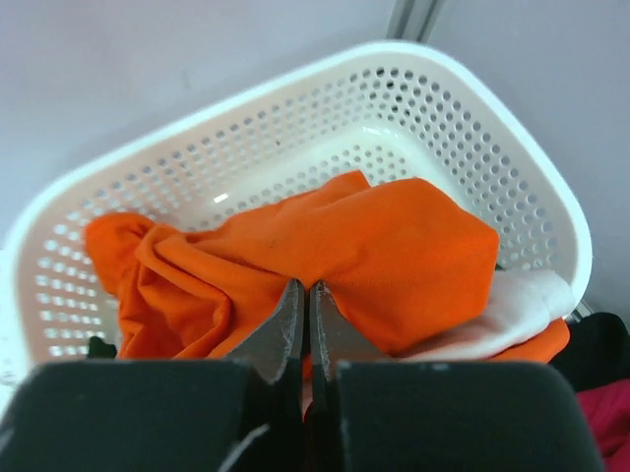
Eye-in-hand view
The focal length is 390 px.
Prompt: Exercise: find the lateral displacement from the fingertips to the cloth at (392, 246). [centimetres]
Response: right by 3.1

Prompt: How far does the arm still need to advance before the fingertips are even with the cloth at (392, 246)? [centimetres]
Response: 0.7

